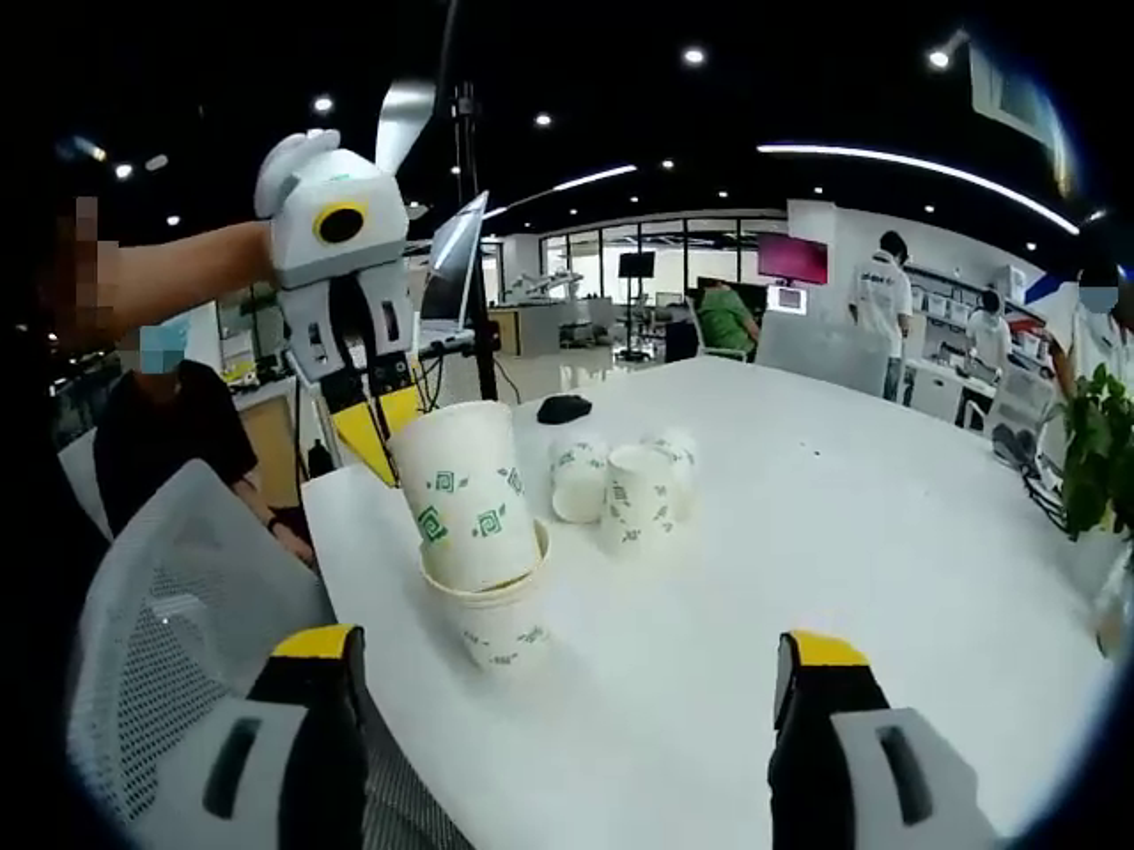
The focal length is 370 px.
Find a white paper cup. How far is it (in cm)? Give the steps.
Location: (640, 521)
Edges: (606, 501), (674, 501)
Apparent size = 674 - 606 = 68 px
True size ≈ 5.6 cm
Depth = focal length * true size / apparent size = 370 * 5.6 / 68 = 30.5 cm
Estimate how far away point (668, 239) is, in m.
4.640
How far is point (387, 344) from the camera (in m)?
0.188
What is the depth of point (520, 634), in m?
0.198
